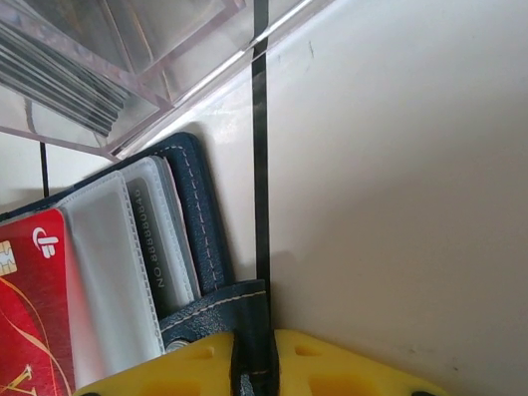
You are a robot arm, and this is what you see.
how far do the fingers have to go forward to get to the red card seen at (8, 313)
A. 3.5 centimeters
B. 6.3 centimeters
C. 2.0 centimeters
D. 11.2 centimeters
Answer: A. 3.5 centimeters
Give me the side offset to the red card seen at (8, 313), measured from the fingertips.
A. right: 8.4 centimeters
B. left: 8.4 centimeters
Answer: B. left: 8.4 centimeters
